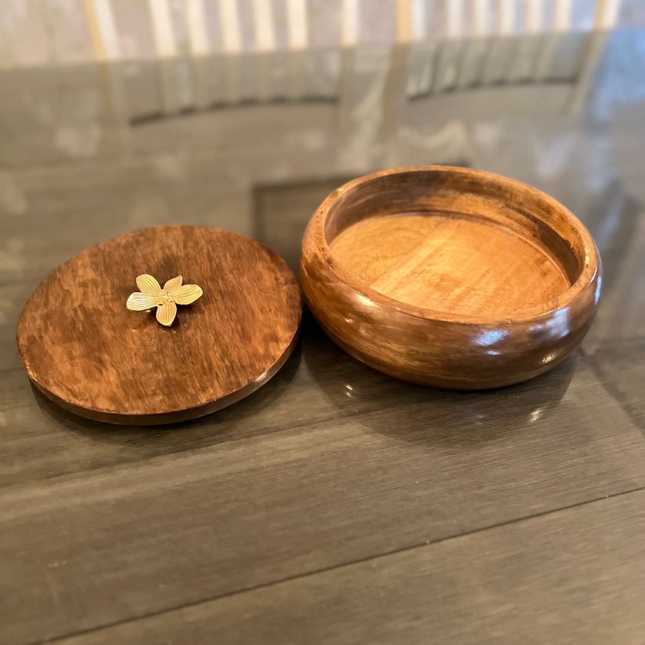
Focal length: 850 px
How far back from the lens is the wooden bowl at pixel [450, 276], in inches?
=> 29.0
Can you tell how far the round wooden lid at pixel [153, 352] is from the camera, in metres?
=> 0.667
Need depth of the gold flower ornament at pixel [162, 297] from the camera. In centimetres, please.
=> 69.9
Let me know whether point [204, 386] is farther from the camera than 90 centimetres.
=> no
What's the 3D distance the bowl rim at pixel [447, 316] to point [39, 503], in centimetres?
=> 32.2
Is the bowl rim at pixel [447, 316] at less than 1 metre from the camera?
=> yes
